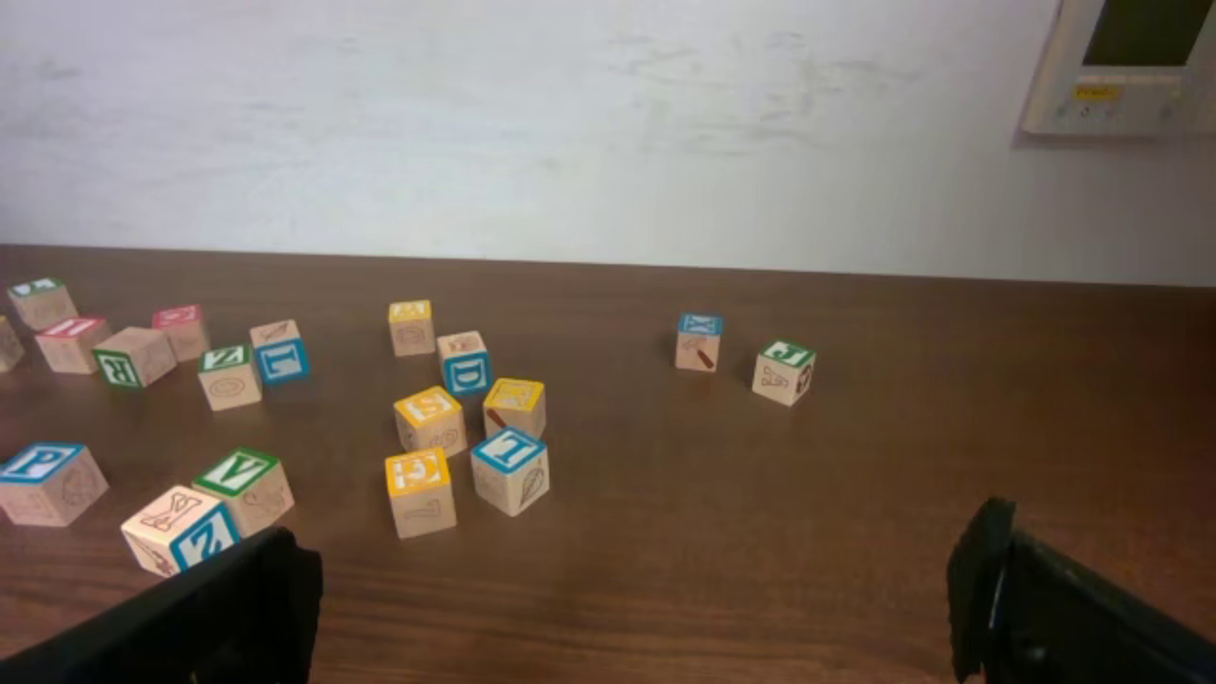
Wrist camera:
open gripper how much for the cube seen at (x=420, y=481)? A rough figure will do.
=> 29 millimeters
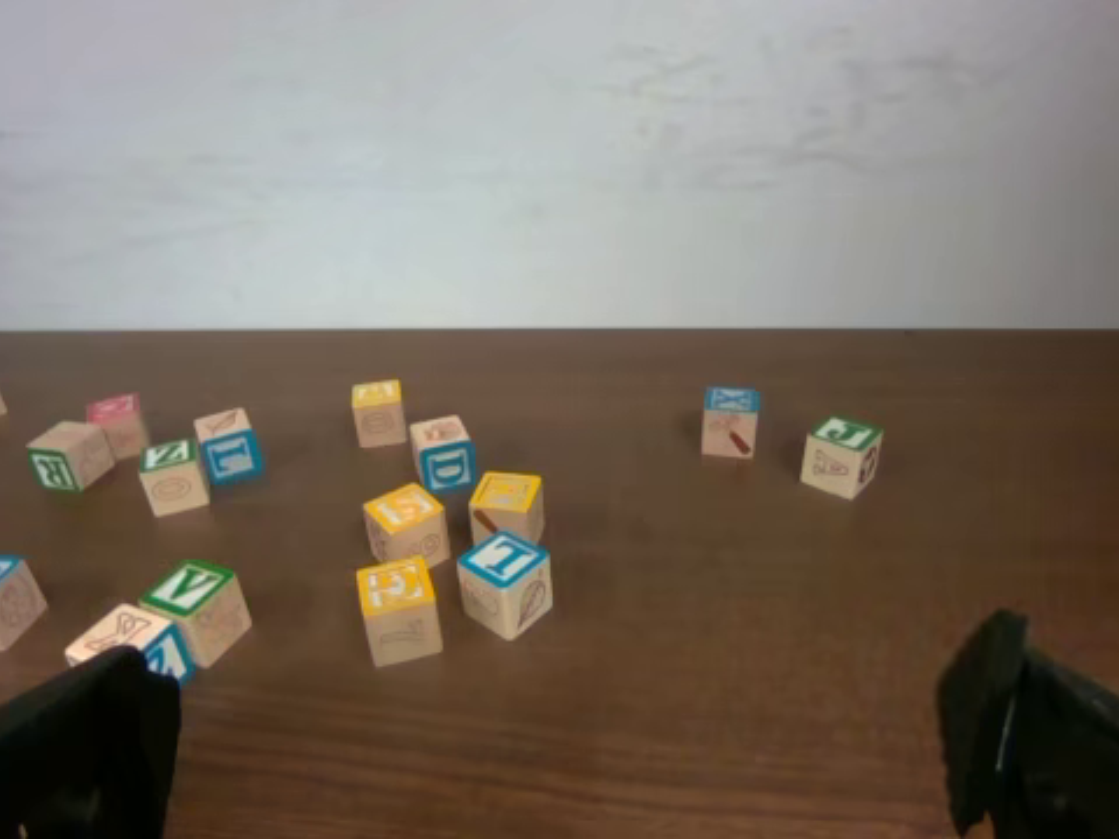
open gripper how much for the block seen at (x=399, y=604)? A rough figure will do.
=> 28 millimeters
